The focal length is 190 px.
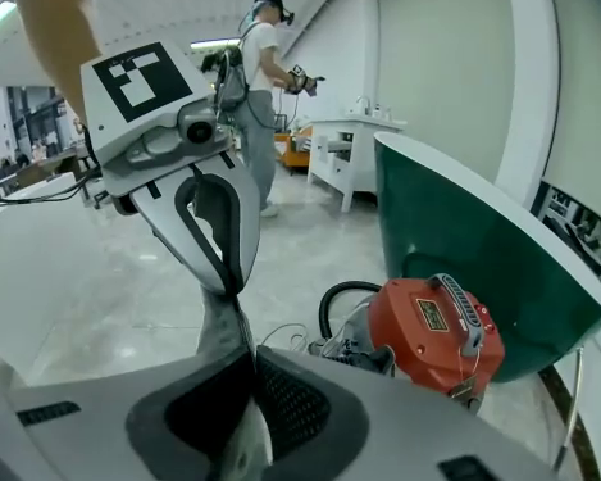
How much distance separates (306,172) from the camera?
2.968 meters

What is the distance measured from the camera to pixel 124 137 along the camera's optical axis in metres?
0.078

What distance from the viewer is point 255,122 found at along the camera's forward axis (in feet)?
3.678

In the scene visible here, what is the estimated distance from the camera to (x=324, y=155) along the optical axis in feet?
5.047

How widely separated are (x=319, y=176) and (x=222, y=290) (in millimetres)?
2132

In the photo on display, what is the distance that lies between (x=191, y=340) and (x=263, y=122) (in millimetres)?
1270

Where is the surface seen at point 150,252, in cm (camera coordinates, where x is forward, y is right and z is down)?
(95.0, -89.9, 6.2)

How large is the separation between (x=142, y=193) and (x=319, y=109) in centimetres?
361.3

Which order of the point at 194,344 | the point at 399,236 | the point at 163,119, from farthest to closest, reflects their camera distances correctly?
1. the point at 399,236
2. the point at 194,344
3. the point at 163,119

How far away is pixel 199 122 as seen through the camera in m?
0.102

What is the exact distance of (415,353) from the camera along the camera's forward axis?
0.213 metres

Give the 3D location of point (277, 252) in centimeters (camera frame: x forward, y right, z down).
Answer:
(110.3, -13.0, 6.6)

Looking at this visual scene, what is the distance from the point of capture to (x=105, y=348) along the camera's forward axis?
1.398ft

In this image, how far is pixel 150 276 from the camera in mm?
785

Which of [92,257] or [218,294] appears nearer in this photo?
[218,294]

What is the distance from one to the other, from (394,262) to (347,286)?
0.896 ft

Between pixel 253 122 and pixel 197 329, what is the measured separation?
1209 mm

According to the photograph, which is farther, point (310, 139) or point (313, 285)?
point (310, 139)

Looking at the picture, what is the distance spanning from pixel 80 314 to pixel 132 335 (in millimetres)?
356

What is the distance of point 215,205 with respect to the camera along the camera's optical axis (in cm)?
15.9

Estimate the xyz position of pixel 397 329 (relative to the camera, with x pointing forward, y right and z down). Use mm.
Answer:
(247, 137, 117)

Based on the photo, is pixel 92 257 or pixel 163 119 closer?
pixel 163 119

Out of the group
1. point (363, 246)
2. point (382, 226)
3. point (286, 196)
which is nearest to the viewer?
point (382, 226)
